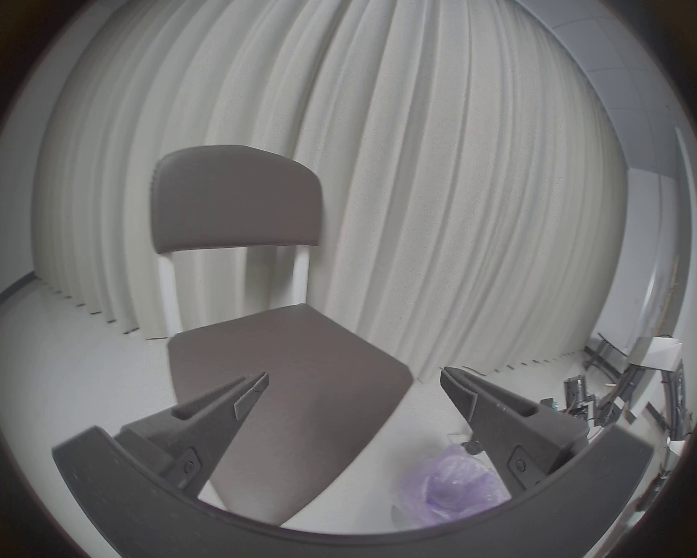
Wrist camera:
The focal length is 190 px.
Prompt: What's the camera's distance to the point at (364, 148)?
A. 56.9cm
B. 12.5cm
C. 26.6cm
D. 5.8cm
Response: A.

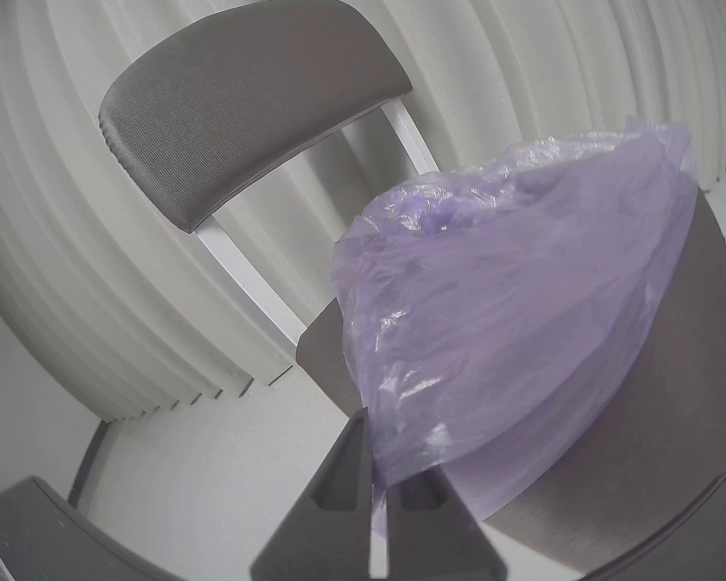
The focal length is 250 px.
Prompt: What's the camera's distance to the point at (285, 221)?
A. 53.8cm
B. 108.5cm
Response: A.

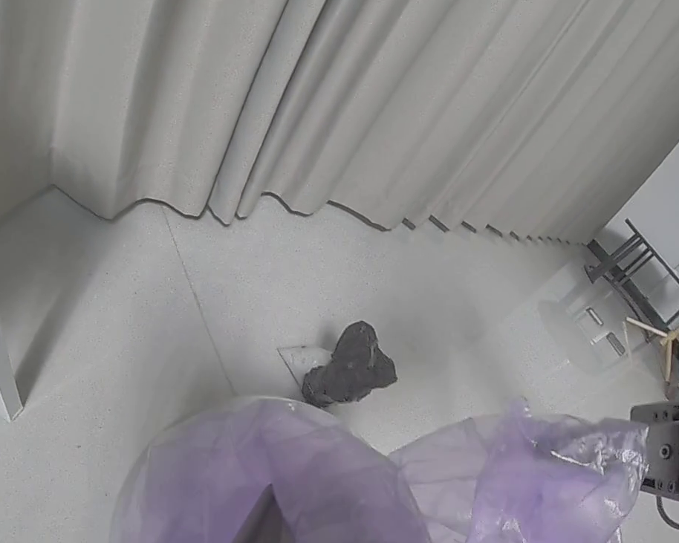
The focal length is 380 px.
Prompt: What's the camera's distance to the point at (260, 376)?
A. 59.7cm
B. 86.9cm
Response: A.

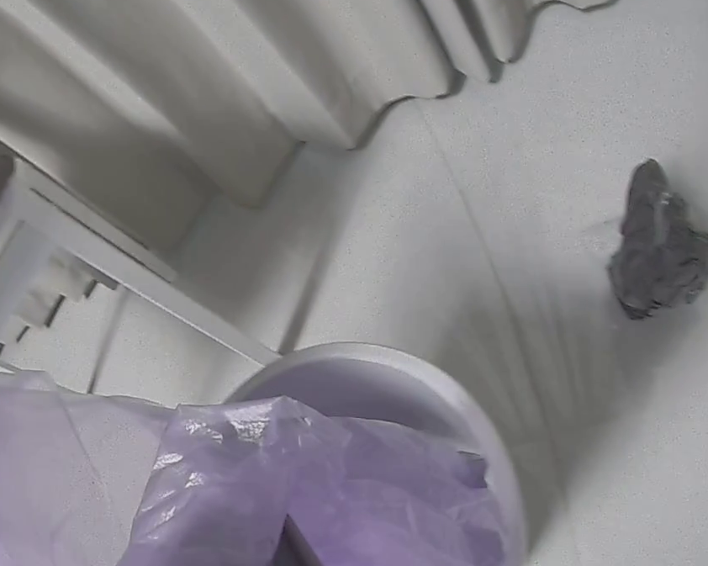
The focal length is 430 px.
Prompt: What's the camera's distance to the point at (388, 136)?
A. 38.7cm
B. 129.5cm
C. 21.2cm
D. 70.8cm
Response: D.

